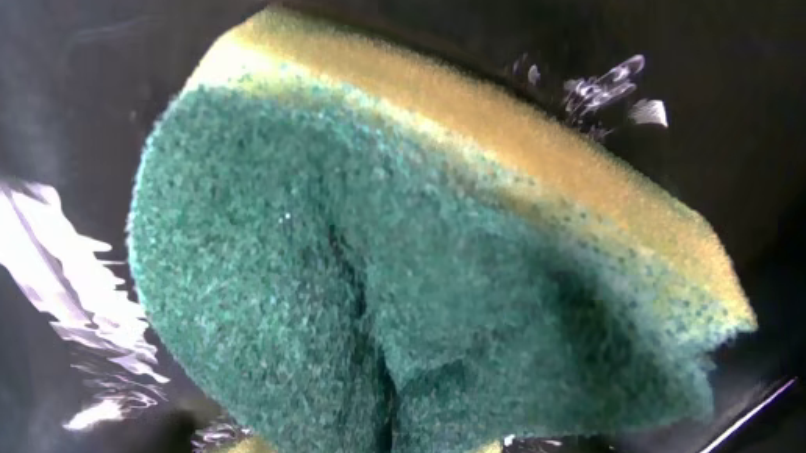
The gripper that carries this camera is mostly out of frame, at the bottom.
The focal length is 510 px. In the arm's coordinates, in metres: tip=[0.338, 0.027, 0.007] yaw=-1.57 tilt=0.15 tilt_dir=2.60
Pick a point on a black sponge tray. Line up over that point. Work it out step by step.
Black sponge tray: at (5, 102)
Going straight down, the gripper lands at: (372, 437)
Offset right in the picture ≈ -0.060 m
Offset up in the picture ≈ 0.057 m
Picture right, in the arm's axes = (cos(yaw), sin(yaw)) = (cos(-1.57), sin(-1.57)) = (0.001, -1.000)
Picture up, in the arm's axes = (-sin(yaw), cos(yaw)) = (1.000, 0.001)
Move = offset right × picture right + offset up × picture up = -0.060 × (0.001, -1.000) + 0.057 × (1.000, 0.001) = (0.057, 0.060) m
New position = tip + move = (0.338, 0.027) + (0.057, 0.060) = (0.395, 0.087) m
Length of the move = √(0.057² + 0.060²) = 0.083 m
Already lined up (within 0.02 m)? 0.083 ≥ 0.02, so no
